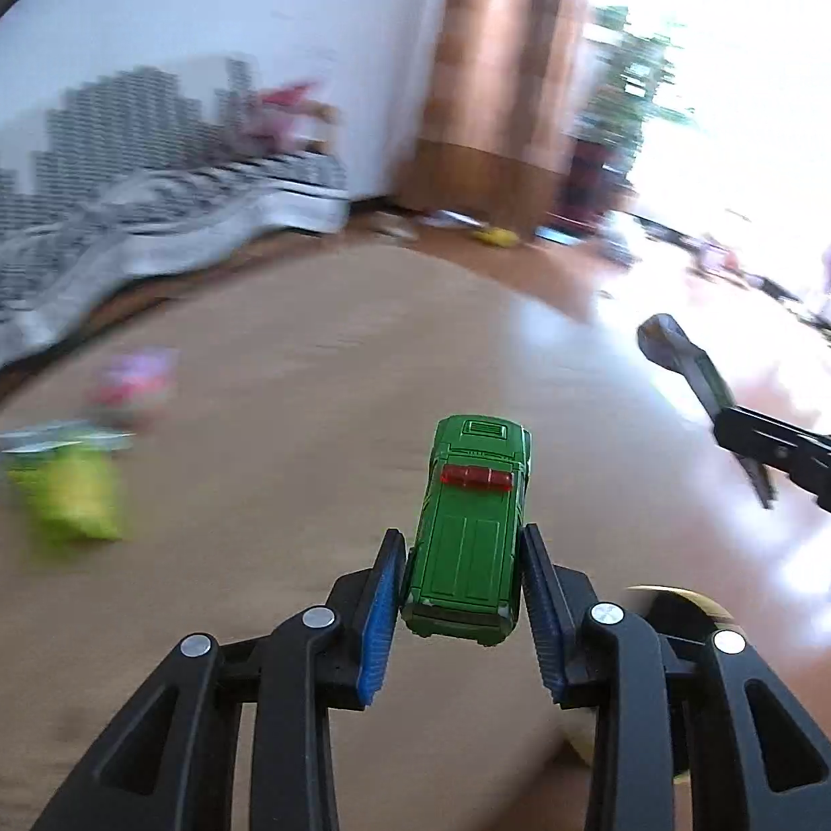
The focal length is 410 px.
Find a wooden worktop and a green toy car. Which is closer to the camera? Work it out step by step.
Wooden worktop: at (268, 417), depth ≈ 28.1 cm
Green toy car: at (470, 521), depth ≈ 11.1 cm
Comparison: 11.1 < 28.1
Closer: green toy car
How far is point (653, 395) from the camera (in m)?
0.37
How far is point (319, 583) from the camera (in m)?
0.20
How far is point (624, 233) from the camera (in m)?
2.02
